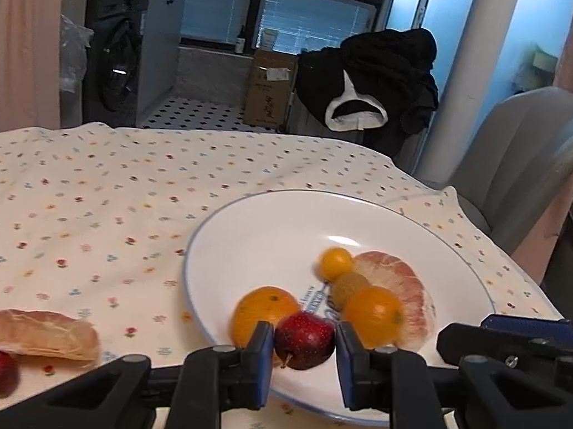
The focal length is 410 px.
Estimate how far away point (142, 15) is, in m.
1.68
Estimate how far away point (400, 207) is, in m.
0.41
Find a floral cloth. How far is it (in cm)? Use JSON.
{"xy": [78, 222], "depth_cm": 29.1}
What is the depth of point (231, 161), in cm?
43.4
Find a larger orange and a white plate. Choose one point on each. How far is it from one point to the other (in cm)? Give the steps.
Larger orange: pixel (269, 304), depth ~ 21.7 cm
White plate: pixel (266, 239), depth ~ 30.1 cm
Gap in the image plane ~ 3.5 cm
Depth gap = 30.1 - 21.7 = 8.4 cm
Total distance = sqrt(gap in the image plane**2 + depth gap**2) = sqrt(3.5**2 + 8.4**2) = 9.1 cm
